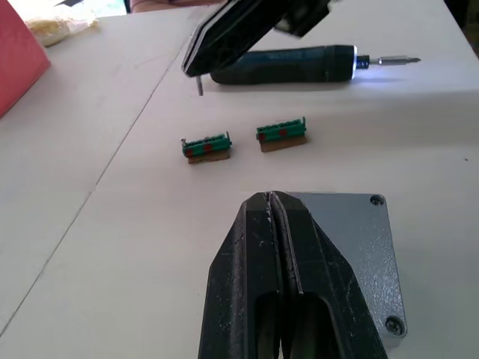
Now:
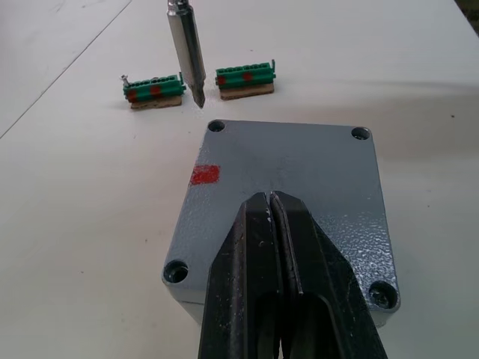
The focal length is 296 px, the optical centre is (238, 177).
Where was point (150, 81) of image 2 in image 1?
[203, 140]
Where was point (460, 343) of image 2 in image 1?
out of view
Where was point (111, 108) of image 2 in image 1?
[172, 164]
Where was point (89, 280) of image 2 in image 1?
[172, 310]
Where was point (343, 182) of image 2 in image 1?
[361, 245]
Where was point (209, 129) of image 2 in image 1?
hidden
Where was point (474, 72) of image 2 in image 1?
out of view
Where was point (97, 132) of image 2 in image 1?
[163, 184]
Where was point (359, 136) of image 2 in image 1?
[376, 200]
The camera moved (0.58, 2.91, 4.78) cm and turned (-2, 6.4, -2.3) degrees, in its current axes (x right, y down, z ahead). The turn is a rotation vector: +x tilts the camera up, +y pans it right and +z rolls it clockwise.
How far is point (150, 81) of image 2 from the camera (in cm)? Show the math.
Same point in image 1: (203, 140)
Lens distortion: small
With the camera's turn undone = (203, 140) rotated by (2, -6.4, 2.3) degrees = (170, 127)
Parallax in y = 127 - 81 = 46 px
Pixels from centre = 127 - 177 = -50 px
Depth = (focal length * move down - pixels from centre * move ahead) / parallax = (296 * 2.91 - (-50) * 4.78) / 46 = (861.36 - (-239)) / 46 = 1100.36 / 46 = 23.9 cm
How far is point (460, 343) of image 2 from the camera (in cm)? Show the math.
Same point in image 1: out of view, so can't triangulate
Estimated depth ~ 12.6 cm
